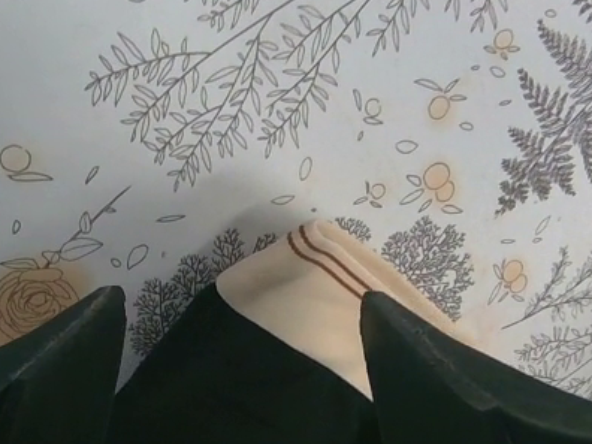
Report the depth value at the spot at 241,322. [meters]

0.177m

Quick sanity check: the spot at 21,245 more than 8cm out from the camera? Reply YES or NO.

YES

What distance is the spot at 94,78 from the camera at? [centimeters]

15.4cm

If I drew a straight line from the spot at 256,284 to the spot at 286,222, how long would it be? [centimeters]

2.5cm

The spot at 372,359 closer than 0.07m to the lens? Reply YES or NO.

NO

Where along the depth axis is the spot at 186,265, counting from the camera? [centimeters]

17.9cm

